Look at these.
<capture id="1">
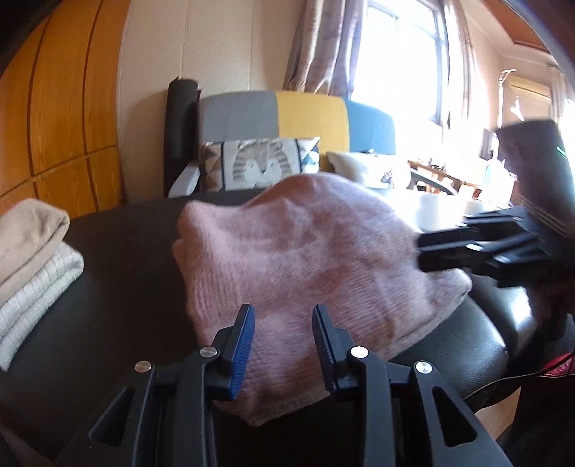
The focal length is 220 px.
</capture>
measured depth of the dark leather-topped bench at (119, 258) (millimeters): 242
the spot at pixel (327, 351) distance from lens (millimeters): 77
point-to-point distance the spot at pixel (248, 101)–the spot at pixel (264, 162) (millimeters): 347
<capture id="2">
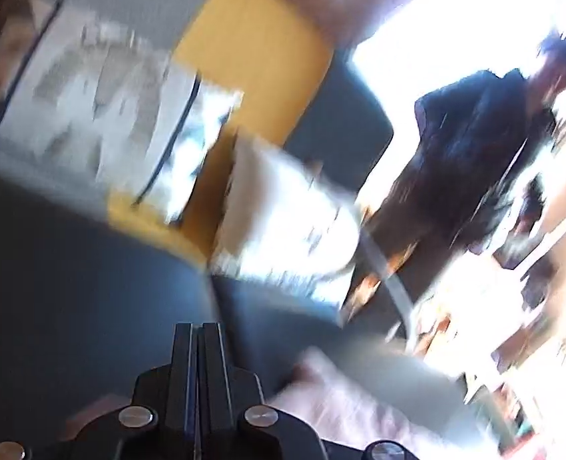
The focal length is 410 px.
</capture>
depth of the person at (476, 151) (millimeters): 1090
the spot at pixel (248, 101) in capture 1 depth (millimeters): 838
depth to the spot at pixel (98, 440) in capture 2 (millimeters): 66
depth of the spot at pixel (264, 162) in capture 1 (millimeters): 824
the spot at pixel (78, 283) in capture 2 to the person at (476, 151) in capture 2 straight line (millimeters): 1112
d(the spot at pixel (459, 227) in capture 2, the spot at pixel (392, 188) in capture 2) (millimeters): 266
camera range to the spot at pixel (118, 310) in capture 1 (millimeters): 168
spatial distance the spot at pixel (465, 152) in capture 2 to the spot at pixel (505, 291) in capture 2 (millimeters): 1320
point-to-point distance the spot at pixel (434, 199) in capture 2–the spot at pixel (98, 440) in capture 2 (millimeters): 1207
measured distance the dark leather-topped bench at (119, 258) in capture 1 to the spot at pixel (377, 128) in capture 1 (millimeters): 1271
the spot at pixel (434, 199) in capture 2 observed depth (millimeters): 1161
